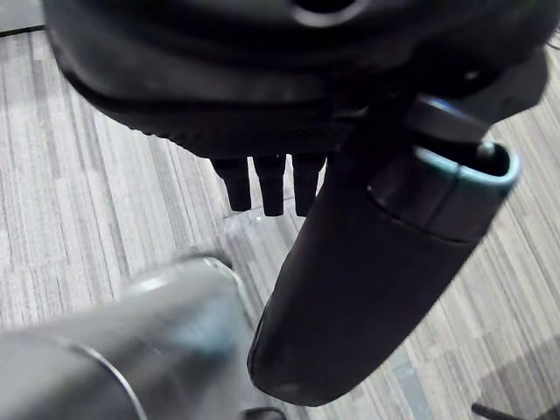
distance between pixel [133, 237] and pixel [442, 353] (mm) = 798
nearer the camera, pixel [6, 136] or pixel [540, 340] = pixel [6, 136]
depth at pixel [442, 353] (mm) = 668
